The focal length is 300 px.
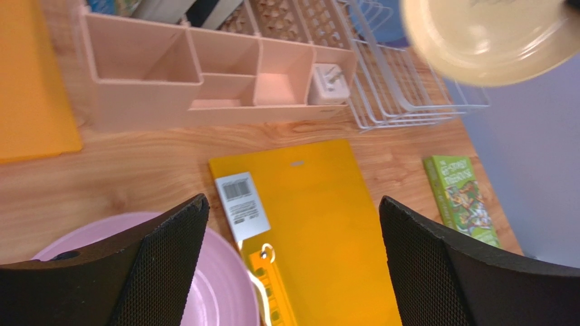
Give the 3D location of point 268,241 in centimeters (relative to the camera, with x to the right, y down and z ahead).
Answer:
(-2.8, 8.3, 32.5)

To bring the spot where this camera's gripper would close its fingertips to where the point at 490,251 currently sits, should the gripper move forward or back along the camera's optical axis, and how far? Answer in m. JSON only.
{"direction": "back", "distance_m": 0.067}

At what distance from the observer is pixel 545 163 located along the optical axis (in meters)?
0.665

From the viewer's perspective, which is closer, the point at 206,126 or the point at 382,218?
the point at 382,218

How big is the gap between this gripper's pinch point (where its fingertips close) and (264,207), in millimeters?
194

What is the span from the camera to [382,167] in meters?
0.508

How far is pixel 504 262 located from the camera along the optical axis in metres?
0.070

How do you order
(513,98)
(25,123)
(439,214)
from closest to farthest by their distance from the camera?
1. (25,123)
2. (439,214)
3. (513,98)

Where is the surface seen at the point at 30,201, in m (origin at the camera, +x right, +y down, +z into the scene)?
(-0.217, 0.030, 0.239)

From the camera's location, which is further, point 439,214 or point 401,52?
point 401,52

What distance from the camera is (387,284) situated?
1.357ft

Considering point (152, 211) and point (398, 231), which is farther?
point (152, 211)

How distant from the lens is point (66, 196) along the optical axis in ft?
0.831

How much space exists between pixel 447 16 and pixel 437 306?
1.031 ft

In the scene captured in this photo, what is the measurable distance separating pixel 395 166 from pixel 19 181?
501mm

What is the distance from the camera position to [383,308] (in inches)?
15.53

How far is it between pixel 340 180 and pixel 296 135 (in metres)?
0.093

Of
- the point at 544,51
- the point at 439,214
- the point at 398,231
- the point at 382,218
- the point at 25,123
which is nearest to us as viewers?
the point at 398,231

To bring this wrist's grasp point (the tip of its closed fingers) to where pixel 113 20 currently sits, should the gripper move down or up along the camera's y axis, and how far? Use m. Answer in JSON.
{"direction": "up", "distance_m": 0.139}

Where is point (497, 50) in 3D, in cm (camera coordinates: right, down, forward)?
(21.4, -12.2, 30.6)

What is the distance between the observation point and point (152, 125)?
30.3 centimetres

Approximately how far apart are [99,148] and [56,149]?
3.4 cm

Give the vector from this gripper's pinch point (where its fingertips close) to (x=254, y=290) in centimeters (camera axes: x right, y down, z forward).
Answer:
(-3.8, 10.3, 13.9)

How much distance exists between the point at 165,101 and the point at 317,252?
24.3 cm

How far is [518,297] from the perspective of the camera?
56mm

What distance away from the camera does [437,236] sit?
0.092m

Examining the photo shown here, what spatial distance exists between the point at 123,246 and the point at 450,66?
1.098 ft
